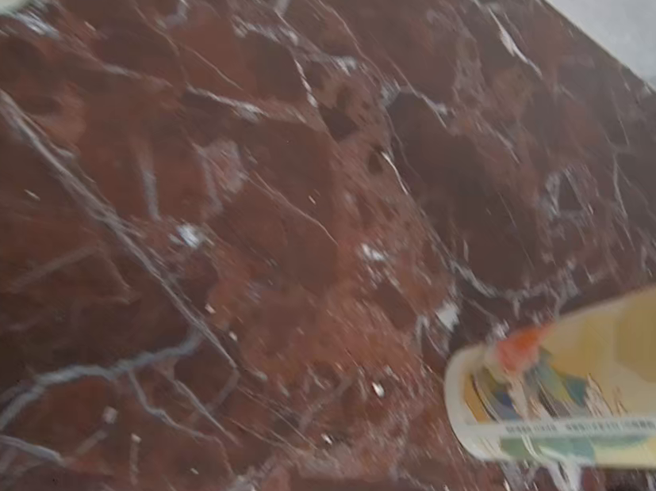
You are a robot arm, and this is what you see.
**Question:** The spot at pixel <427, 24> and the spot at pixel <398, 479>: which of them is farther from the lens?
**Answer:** The spot at pixel <427, 24>.

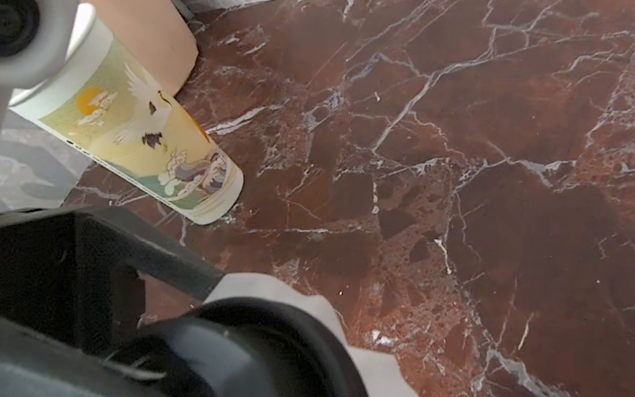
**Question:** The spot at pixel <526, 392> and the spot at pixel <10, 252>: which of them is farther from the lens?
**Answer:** The spot at pixel <526, 392>.

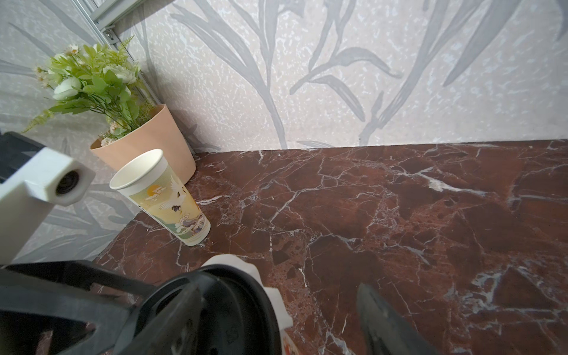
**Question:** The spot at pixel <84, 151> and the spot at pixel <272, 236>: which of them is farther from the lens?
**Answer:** The spot at pixel <84, 151>.

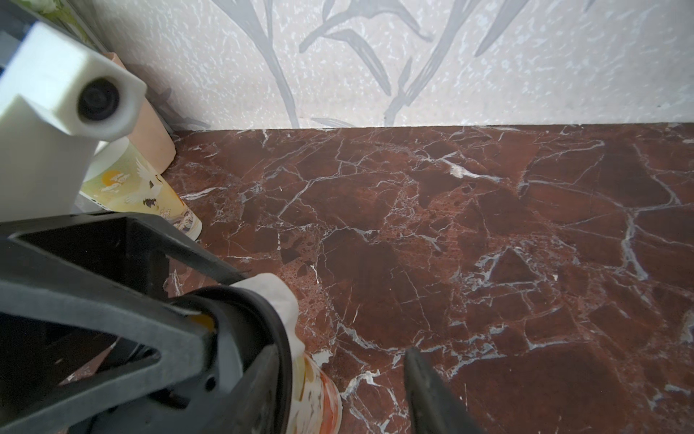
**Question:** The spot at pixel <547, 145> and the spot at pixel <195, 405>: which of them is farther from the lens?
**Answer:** The spot at pixel <547, 145>.

